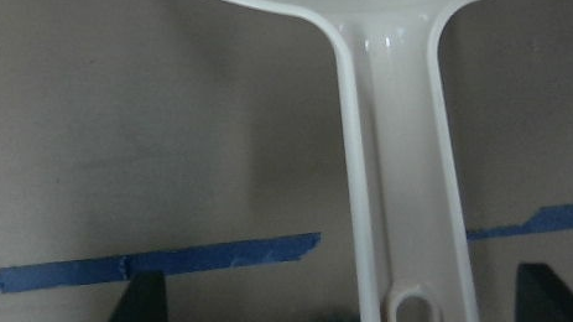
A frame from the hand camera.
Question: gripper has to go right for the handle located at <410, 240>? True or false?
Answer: True.

